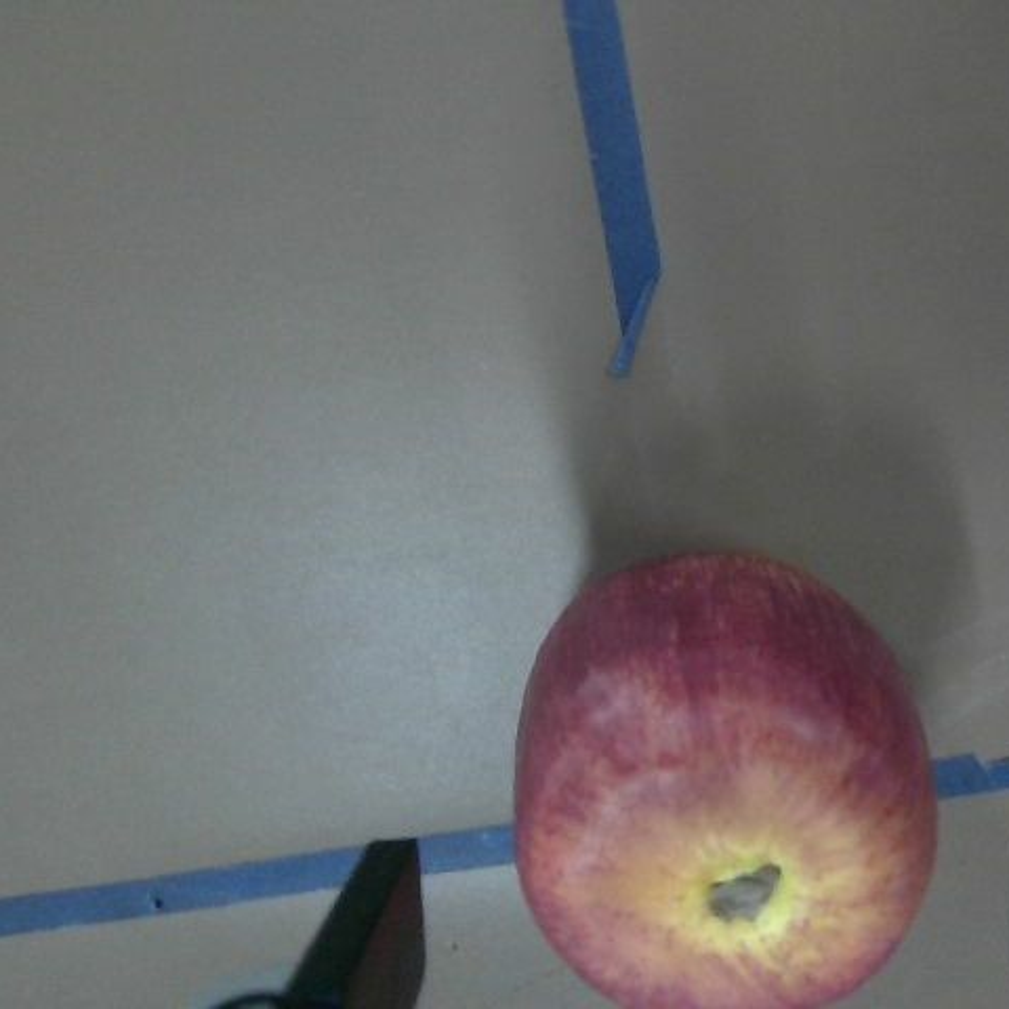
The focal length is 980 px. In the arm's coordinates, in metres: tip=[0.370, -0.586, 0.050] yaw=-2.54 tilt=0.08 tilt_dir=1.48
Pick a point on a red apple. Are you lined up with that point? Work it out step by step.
Red apple: at (726, 783)
Where the gripper would land: (711, 856)
Offset right in the image: about 0.002 m
Offset up in the image: about 0.019 m
Image right, in the arm's axes = (cos(yaw), sin(yaw)) = (cos(-2.54), sin(-2.54)) = (-0.824, -0.566)
Image up, in the arm's axes = (-sin(yaw), cos(yaw)) = (0.566, -0.824)
Move = offset right * image right + offset up * image up = 0.002 * (-0.824, -0.566) + 0.019 * (0.566, -0.824) = (0.009, -0.017) m
Goal = tip + move = (0.370, -0.586) + (0.009, -0.017) = (0.379, -0.603) m
Distance to move = sqrt(0.009^2 + (-0.017)^2) = 0.019 m
Lined up (within 0.02 m)? 0.019 < 0.02, so yes
